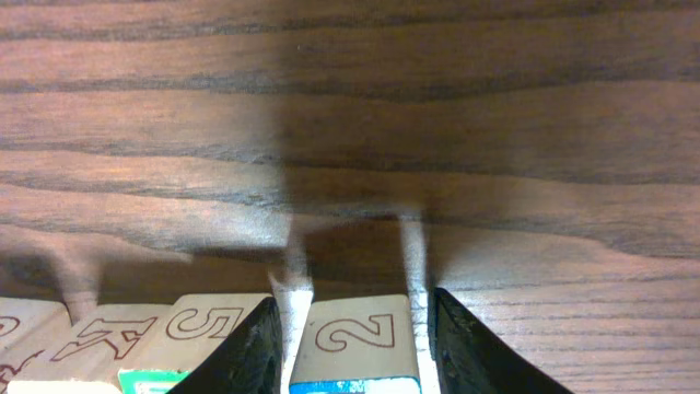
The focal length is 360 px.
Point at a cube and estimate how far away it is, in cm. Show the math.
Pixel: (356, 357)
Edges: (301, 344), (413, 344)
Apparent span = 413 - 301 = 112 px
Actual span ≈ 2.8 cm
Depth = focal length * actual span / apparent span = 360 * 2.8 / 112 = 9.0 cm
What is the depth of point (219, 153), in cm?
9.5
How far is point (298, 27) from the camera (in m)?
0.083
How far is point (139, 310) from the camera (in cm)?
10.9
